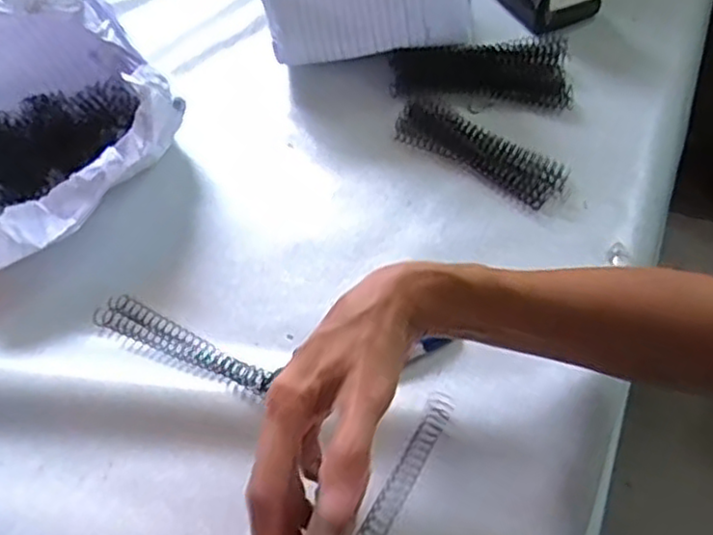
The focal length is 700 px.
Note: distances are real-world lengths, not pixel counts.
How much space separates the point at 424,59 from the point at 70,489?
1.408 feet

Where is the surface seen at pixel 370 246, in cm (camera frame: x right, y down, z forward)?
(1.2, -1.7, 53.1)

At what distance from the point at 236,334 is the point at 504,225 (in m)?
0.21

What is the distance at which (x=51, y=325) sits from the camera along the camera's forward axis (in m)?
0.51

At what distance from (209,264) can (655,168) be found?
36.1 centimetres

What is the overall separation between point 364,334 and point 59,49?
0.43m

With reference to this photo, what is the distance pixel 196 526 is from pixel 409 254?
0.734ft

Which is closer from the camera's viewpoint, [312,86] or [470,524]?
[470,524]

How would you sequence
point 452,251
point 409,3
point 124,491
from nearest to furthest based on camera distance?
point 124,491 < point 452,251 < point 409,3

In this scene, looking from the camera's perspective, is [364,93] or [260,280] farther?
[364,93]

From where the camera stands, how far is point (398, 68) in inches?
24.65

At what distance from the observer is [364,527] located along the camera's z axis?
0.41 m

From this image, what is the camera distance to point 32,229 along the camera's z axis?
501 millimetres

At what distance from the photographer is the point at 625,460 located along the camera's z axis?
1.20 m

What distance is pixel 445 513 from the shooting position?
1.334 ft

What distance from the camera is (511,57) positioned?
61.4cm

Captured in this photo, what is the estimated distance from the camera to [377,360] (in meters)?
0.34

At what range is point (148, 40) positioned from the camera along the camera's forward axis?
76.6cm

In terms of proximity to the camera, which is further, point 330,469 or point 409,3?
point 409,3

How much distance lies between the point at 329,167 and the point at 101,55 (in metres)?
0.19

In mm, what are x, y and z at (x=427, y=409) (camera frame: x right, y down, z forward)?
(45, 86, 437)

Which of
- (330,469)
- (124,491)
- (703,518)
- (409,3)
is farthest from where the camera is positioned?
(703,518)

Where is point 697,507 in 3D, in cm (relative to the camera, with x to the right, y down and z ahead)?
(58.3, 41.1, 117.1)
